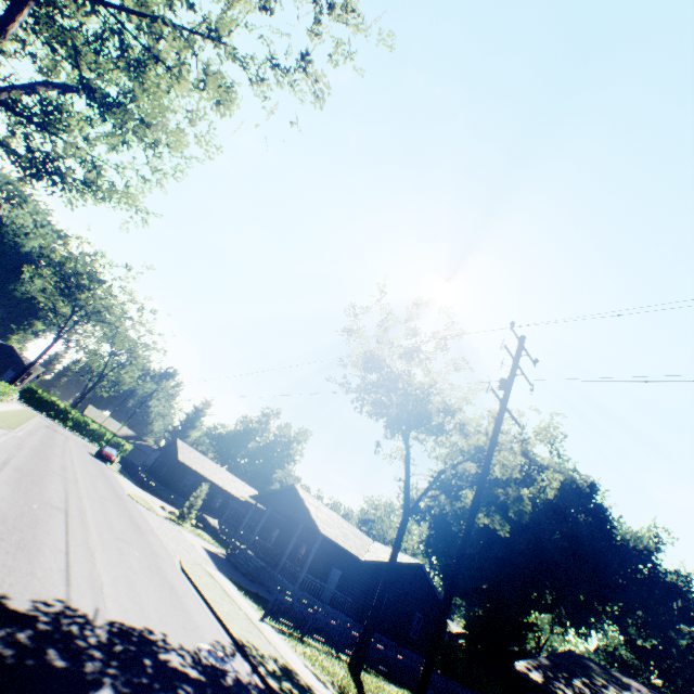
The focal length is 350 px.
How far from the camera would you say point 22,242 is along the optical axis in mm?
79438

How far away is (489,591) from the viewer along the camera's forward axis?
41750 millimetres

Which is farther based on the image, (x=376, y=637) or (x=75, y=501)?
(x=376, y=637)

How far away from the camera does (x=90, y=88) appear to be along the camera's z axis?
1488 cm

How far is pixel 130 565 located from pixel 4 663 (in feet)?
26.0

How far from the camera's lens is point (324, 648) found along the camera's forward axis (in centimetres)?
1656

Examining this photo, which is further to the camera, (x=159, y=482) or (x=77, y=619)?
(x=159, y=482)

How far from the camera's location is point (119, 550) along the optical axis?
492 inches

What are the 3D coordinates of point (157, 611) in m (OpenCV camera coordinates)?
(-5.11, 7.13, 9.38)

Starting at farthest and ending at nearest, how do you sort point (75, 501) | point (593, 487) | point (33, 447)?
point (593, 487) → point (33, 447) → point (75, 501)

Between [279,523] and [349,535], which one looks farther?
[279,523]

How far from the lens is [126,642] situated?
700cm

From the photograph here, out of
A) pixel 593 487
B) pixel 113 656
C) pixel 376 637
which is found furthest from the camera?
pixel 593 487

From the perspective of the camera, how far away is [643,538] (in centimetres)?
3841

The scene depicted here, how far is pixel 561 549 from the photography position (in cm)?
3606

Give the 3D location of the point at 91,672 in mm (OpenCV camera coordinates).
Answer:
(-4088, 5216, 5555)

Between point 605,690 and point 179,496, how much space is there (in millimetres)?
43117

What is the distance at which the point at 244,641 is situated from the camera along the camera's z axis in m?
10.7

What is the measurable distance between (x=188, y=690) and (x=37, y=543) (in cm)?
564

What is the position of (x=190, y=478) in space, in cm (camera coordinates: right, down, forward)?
(-2427, 2041, 5375)

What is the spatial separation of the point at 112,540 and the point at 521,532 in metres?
42.8

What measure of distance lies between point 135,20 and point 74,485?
70.5ft

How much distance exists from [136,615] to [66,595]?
180cm
